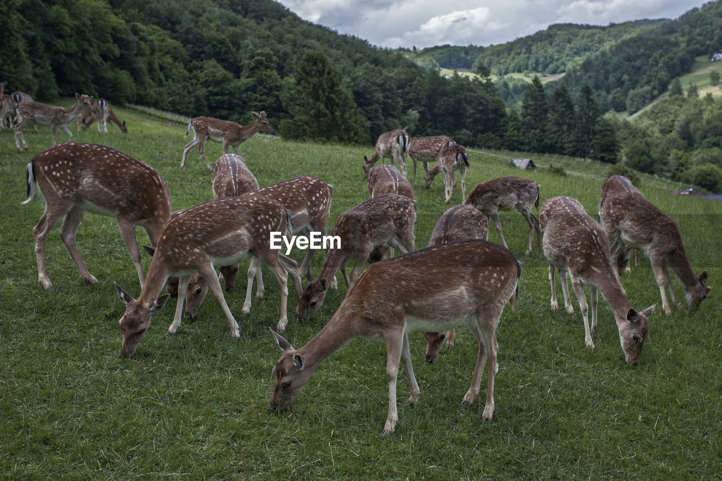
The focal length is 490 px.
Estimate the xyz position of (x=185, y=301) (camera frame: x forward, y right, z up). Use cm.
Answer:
(688, -245, -86)

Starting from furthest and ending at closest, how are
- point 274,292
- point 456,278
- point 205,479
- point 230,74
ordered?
1. point 230,74
2. point 274,292
3. point 456,278
4. point 205,479

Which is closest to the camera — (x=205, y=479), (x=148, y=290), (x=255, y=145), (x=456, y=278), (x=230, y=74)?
(x=205, y=479)

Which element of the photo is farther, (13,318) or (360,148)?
(360,148)

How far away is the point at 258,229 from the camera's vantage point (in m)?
6.46

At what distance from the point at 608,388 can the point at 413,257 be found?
9.42 feet

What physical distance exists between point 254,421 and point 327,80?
49.3 meters

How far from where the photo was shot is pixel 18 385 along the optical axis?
195 inches

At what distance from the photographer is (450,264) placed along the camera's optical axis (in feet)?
16.2

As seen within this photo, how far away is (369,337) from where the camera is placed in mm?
4910

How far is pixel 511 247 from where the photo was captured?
1082 centimetres

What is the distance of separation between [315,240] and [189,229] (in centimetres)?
284

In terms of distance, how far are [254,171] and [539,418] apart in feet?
37.8

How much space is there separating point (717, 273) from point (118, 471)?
10957mm

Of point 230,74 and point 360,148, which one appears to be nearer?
point 360,148

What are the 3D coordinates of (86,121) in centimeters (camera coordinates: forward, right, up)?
(2325, -1298, 562)

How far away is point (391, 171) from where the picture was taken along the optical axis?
36.3 ft

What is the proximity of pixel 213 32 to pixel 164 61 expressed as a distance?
47.7ft

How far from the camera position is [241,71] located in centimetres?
7325

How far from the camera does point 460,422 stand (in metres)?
4.91

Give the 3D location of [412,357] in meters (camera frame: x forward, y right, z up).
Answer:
(6.13, 0.64, -1.45)

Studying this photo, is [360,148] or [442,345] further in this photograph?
[360,148]

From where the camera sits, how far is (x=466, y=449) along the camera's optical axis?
4543mm
